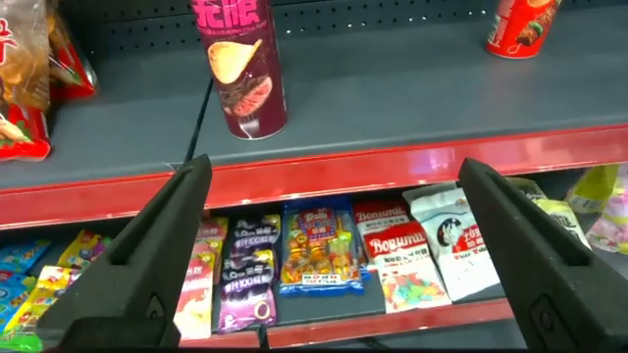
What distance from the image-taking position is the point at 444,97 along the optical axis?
364 mm

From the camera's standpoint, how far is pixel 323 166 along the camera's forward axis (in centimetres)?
30.8

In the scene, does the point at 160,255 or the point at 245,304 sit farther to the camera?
the point at 245,304

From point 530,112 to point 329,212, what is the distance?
0.46 m

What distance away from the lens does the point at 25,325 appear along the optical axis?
0.64m

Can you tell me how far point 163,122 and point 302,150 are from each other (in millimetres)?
177

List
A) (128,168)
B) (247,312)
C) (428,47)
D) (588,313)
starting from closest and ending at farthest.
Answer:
(588,313) → (128,168) → (428,47) → (247,312)

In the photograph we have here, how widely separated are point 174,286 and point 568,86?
44.6cm

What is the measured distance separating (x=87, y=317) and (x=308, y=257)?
1.994 ft

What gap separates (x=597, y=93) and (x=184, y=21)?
55.3 centimetres

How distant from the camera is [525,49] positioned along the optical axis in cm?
41.4

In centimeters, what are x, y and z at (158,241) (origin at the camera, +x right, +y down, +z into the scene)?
(-4.2, 1.6, 8.6)

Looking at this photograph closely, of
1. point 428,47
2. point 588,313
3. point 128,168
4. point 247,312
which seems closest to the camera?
point 588,313

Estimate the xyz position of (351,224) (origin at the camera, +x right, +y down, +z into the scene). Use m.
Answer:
(0.085, 0.095, 0.721)

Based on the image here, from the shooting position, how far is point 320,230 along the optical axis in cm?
69.6

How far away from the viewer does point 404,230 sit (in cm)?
67.5

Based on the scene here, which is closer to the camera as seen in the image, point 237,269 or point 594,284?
point 594,284

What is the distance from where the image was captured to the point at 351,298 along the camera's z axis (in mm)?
621

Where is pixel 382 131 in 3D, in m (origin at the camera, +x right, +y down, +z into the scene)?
(0.068, -0.050, 0.321)

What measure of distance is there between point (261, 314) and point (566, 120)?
54.5 cm

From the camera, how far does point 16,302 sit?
0.68m

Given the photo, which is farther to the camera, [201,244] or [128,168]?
[201,244]

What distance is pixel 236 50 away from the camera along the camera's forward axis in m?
0.27
